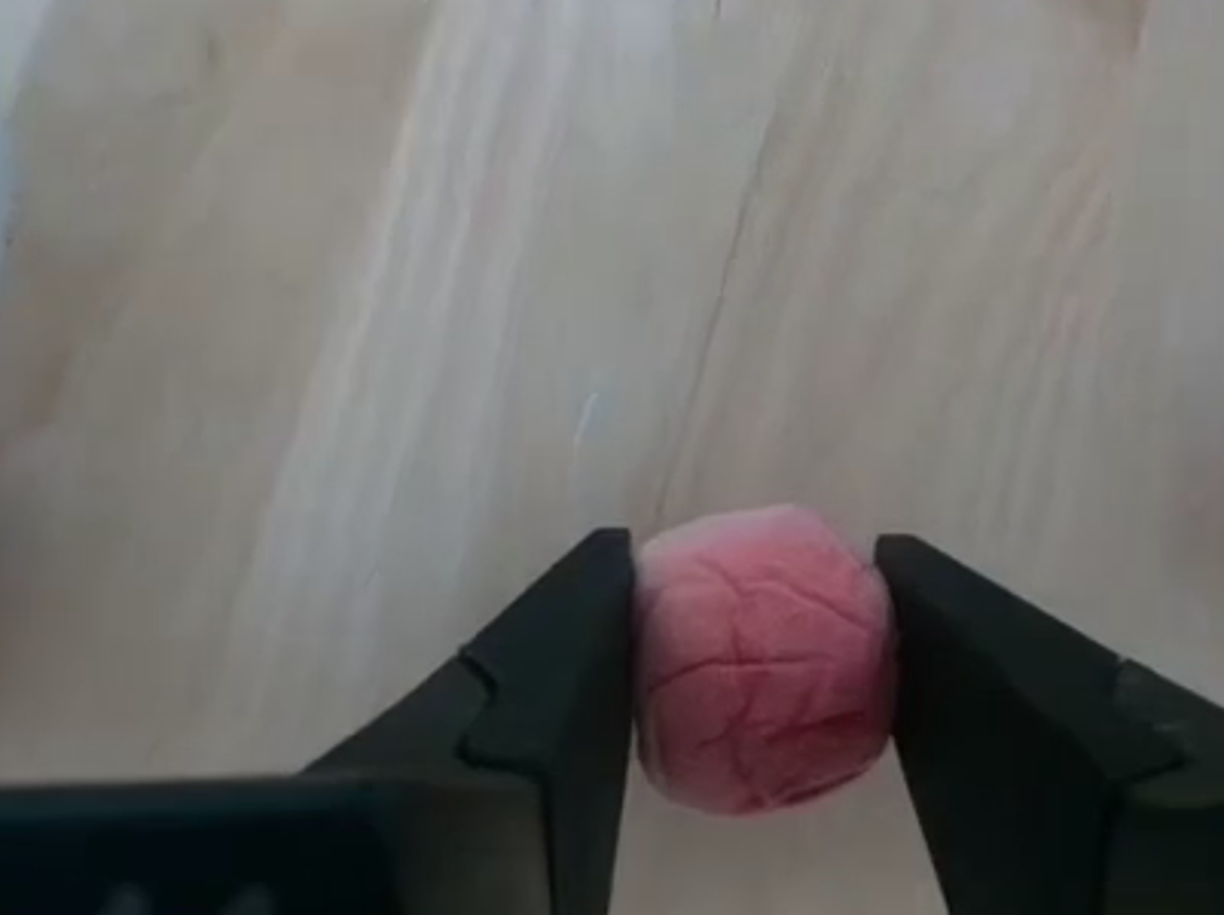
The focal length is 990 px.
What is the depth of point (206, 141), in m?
0.126
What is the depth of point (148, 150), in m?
0.125
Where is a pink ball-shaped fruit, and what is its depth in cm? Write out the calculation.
Pixel: (764, 599)
Opposite edges: (761, 511), (770, 810)
Size in the image = √((770 − 761)² + (810 − 511)²) = 299 px
Real size ≈ 2.8 cm
Depth = focal length × real size ÷ size in the image = 990 × 2.8 ÷ 299 = 9.3 cm
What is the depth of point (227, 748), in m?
0.116
